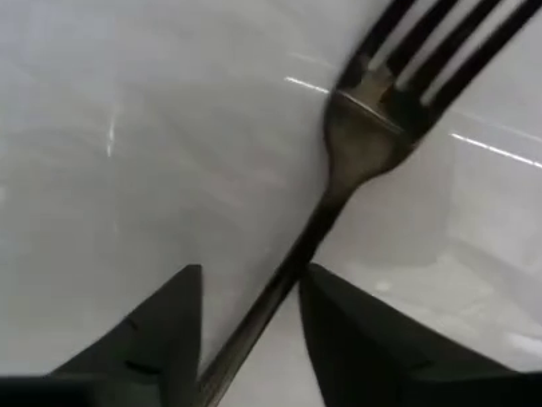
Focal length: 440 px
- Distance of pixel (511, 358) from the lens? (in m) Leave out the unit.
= 0.123
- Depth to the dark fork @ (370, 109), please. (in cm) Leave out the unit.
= 9.7
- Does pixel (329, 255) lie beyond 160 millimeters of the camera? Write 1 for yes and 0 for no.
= 0
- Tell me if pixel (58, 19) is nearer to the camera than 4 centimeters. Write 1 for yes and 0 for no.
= 0
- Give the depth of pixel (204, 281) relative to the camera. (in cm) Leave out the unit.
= 10.4
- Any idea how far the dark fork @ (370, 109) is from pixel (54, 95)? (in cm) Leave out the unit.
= 6.7
